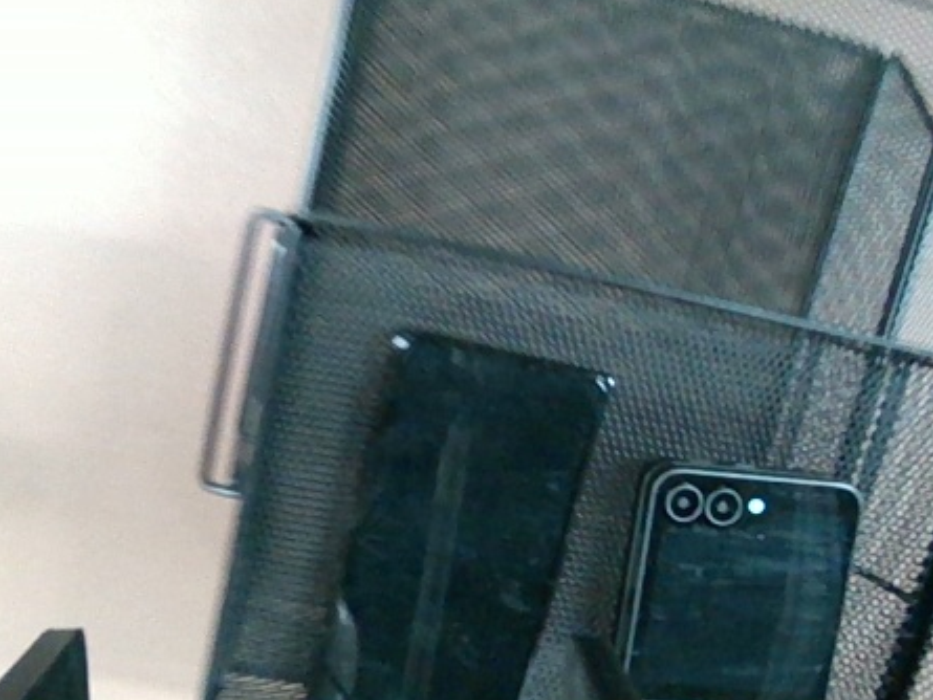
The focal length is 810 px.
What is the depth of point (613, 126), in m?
0.374
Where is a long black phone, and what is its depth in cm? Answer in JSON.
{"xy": [451, 562], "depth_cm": 25.9}
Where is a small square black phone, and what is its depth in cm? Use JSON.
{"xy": [741, 587], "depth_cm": 25.7}
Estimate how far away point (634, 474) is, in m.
0.262
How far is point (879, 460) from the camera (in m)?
0.320
